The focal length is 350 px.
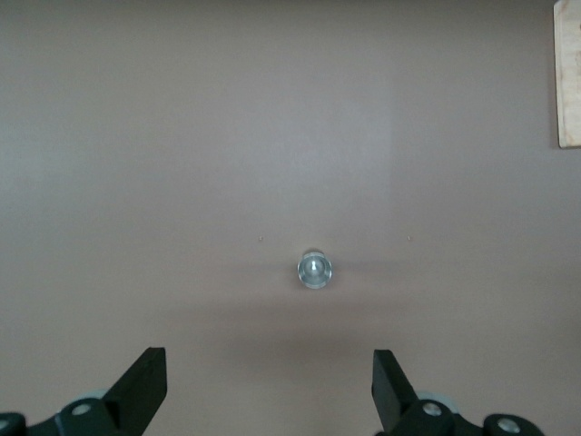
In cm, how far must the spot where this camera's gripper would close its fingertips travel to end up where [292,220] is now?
44.5

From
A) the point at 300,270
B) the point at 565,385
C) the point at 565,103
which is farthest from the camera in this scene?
the point at 565,385

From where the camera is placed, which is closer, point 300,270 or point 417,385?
point 300,270

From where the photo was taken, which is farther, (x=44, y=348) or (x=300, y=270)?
(x=44, y=348)

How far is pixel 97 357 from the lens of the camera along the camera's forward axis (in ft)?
2.065

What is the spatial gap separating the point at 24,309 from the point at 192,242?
333 mm

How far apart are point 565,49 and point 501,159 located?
0.637 ft

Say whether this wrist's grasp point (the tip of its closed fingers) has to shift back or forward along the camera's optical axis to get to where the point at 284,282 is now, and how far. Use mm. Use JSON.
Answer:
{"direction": "forward", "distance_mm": 448}

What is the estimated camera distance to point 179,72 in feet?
1.948

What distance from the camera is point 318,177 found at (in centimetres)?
59.9

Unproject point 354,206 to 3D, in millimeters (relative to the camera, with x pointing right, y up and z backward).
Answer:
(104, 26, -600)

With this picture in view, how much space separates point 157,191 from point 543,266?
2.222ft

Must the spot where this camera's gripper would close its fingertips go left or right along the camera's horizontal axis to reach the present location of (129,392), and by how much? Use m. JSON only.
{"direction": "left", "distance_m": 0.047}

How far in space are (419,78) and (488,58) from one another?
0.118 m

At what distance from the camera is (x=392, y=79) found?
58.5cm

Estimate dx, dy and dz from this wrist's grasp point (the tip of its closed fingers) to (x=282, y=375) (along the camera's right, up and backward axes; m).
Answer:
(-0.008, -0.211, -0.458)

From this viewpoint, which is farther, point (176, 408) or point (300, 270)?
point (176, 408)

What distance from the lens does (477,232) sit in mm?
598

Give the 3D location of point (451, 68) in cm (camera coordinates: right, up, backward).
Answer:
(26.3, 25.5, -58.1)

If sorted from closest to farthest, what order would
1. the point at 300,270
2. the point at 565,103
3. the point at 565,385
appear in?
the point at 300,270, the point at 565,103, the point at 565,385

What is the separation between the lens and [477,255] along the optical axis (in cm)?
60.1

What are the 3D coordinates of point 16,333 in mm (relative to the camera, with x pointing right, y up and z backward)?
(-500, -202, -631)

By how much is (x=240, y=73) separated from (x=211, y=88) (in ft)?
0.183

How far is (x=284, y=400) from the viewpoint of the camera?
0.625 meters

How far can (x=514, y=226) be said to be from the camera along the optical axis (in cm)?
59.6

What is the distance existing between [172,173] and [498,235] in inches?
22.40

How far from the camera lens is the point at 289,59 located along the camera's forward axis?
58.7cm
